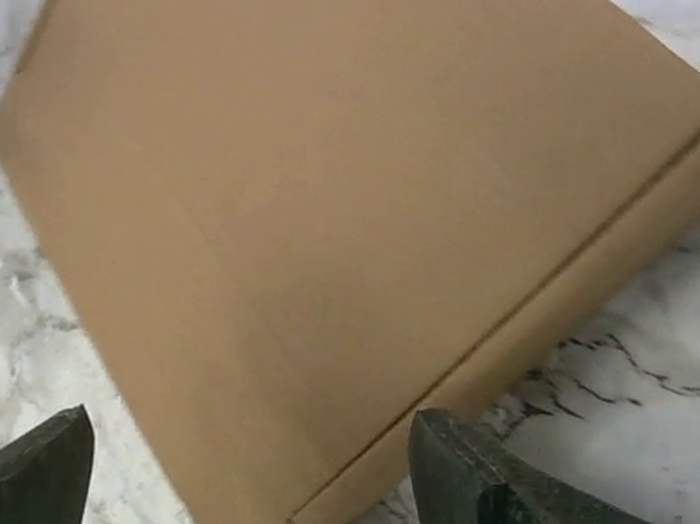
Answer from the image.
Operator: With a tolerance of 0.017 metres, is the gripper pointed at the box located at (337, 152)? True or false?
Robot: false
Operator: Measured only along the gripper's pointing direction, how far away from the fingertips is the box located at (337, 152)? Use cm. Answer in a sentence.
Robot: The axial distance from the jaws to the box located at (337, 152) is 6.2 centimetres.
